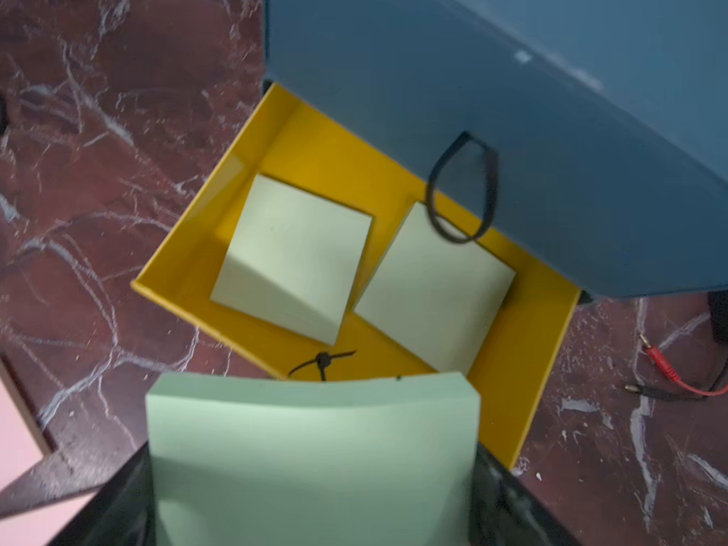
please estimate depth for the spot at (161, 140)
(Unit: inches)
About 11.3 in
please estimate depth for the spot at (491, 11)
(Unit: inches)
About 4.1 in
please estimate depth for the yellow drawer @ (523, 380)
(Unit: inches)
About 7.9 in
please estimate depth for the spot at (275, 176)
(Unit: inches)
About 8.9 in
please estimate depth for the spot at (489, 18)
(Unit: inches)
About 4.1 in
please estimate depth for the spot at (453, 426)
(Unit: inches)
About 3.3 in
